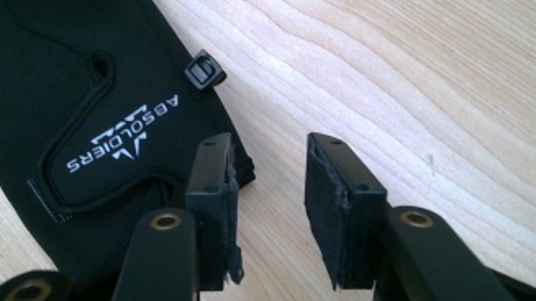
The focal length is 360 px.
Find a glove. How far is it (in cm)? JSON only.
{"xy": [61, 56], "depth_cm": 15.0}
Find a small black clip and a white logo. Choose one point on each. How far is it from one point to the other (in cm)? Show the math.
Small black clip: pixel (207, 76), depth ≈ 14.3 cm
White logo: pixel (112, 144), depth ≈ 13.9 cm
Difference in the image plane ≈ 4.6 cm
Depth difference = 14.3 - 13.9 = 0.4 cm
Straight-line distance = sqrt(difference in the image plane^2 + depth difference^2) = sqrt(4.6^2 + 0.4^2) = 4.6 cm
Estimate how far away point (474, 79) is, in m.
0.176
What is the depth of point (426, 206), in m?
0.160
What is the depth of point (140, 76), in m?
0.145
